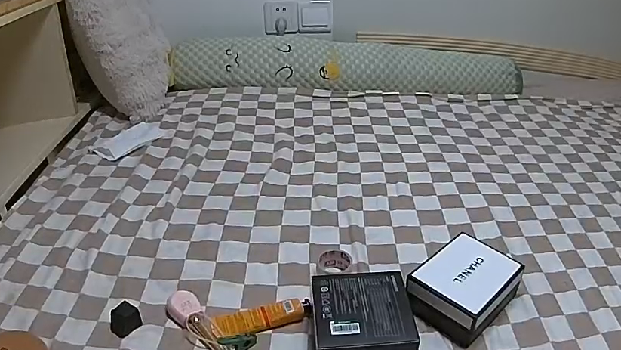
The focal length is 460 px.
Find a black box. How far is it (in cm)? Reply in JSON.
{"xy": [365, 328], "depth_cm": 44.3}
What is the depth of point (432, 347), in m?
0.47
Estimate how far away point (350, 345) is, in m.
0.43
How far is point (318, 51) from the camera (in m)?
1.05
